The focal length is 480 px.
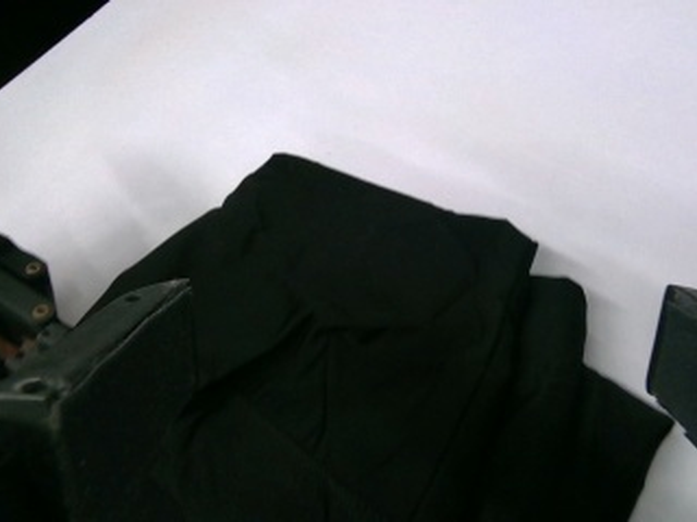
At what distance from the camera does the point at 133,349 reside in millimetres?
70

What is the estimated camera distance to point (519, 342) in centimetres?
15.7

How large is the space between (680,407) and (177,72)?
388 millimetres

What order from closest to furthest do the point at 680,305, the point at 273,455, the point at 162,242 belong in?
the point at 680,305
the point at 273,455
the point at 162,242

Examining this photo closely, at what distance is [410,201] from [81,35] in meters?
0.457

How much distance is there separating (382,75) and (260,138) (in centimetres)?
8.1

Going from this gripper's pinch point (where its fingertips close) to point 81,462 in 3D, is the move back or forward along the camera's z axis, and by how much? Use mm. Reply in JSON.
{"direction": "back", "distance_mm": 53}

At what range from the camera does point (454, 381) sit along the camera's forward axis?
158 millimetres

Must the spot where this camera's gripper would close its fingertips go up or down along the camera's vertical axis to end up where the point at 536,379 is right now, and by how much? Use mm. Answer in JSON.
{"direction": "down", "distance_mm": 31}

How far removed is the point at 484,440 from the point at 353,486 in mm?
46

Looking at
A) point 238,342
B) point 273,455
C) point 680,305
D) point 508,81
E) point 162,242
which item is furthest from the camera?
point 162,242

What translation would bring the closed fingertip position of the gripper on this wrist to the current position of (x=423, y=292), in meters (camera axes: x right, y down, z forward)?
(0.014, 0.006, 0.069)

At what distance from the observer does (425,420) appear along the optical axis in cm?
15.6

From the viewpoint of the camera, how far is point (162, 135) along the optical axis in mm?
330

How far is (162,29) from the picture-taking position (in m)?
0.423

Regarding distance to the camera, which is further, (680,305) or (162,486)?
(162,486)

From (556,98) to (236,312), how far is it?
0.173 meters

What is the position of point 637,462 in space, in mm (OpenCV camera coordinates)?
(81, 57, 128)

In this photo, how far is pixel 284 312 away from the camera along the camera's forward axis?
202 mm

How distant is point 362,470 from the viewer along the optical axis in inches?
6.18

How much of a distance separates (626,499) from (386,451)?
0.071m

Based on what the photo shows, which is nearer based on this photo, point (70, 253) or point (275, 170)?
point (275, 170)

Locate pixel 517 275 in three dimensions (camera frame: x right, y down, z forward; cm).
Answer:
(6.1, 0.5, 16.9)

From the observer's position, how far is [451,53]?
0.838 ft

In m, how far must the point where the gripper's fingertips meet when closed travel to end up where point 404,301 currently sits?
0.071

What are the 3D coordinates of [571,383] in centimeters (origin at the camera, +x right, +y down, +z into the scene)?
(6.9, 3.8, 14.3)

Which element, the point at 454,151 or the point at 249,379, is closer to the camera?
the point at 249,379
